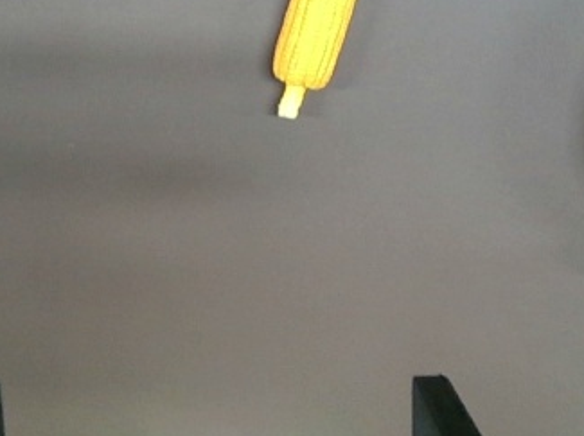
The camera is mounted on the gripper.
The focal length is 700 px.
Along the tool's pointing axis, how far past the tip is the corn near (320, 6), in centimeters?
about 39.3cm
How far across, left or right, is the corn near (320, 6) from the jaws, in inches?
right by 2.6in
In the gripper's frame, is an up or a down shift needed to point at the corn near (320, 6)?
up
